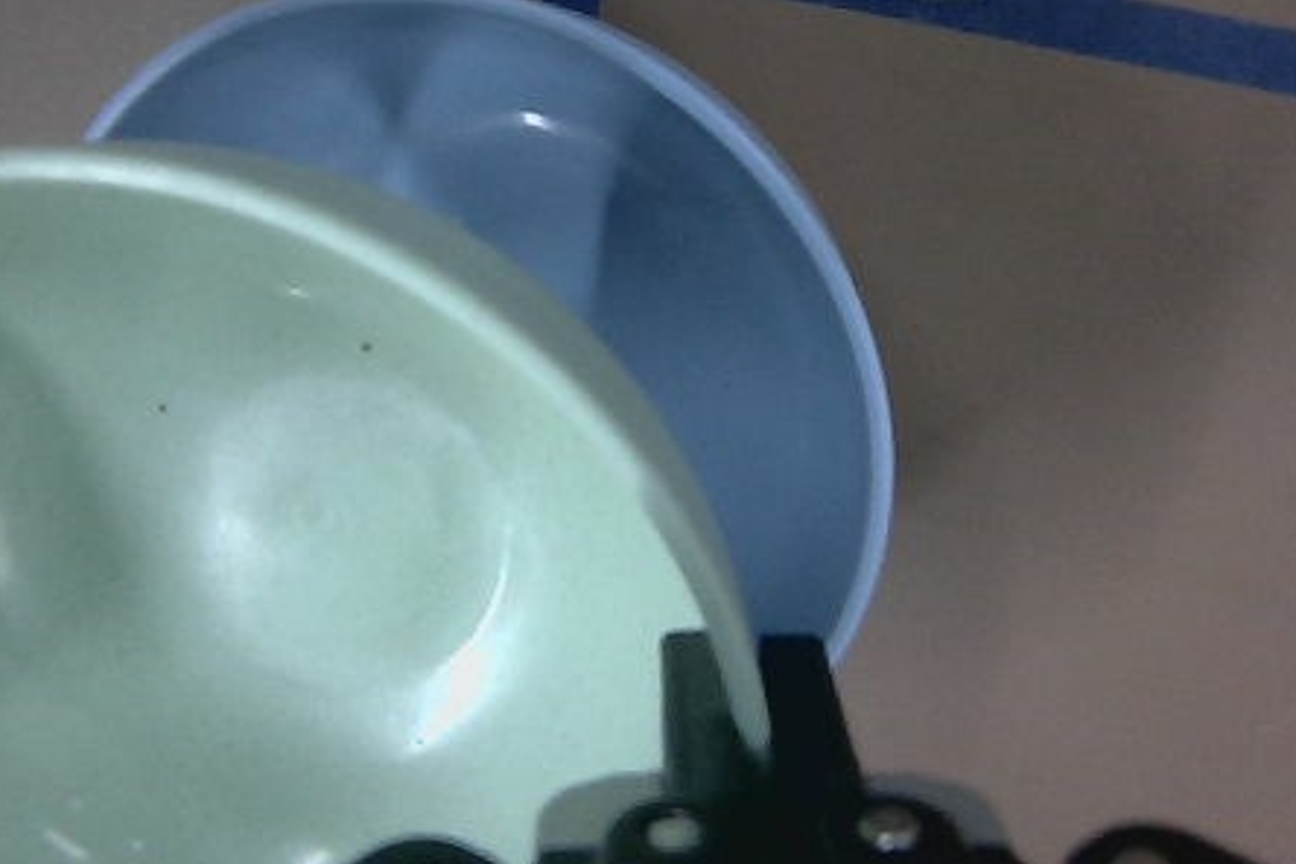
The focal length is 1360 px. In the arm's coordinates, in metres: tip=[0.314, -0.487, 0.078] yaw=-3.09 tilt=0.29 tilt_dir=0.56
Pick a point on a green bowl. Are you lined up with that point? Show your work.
Green bowl: pixel (202, 553)
Where the gripper would land: (823, 458)
Error right in the image ≈ -0.079 m
Error up in the image ≈ 0.008 m (measured parallel to the ground, though from here the point appears below the landing spot)
Image right, in the arm's axes = (cos(yaw), sin(yaw)) = (cos(-3.09), sin(-3.09)) = (-0.999, -0.052)
Image up, in the arm's axes = (-sin(yaw), cos(yaw)) = (0.052, -0.999)
Move = error right × image right + error up × image up = -0.079 × (-0.999, -0.052) + 0.008 × (0.052, -0.999) = (0.079, -0.004) m
Target = tip + move = (0.314, -0.487) + (0.079, -0.004) = (0.393, -0.491) m
Distance to move = √(0.079² + (-0.004)²) = 0.079 m
Lined up (within 0.02 m)? 0.079 ≥ 0.02, so no
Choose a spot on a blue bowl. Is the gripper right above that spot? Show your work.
Blue bowl: pixel (666, 234)
Where the gripper would land: (823, 458)
Error right in the image ≈ -0.027 m
Error up in the image ≈ 0.038 m
Image right, in the arm's axes = (cos(yaw), sin(yaw)) = (cos(-3.09), sin(-3.09)) = (-0.999, -0.052)
Image up, in the arm's axes = (-sin(yaw), cos(yaw)) = (0.052, -0.999)
Move = error right × image right + error up × image up = -0.027 × (-0.999, -0.052) + 0.038 × (0.052, -0.999) = (0.029, -0.037) m
Target = tip + move = (0.314, -0.487) + (0.029, -0.037) = (0.343, -0.524) m
Distance to move = √(0.029² + (-0.037)²) = 0.047 m
Lined up (within 0.02 m)? 0.047 ≥ 0.02, so no
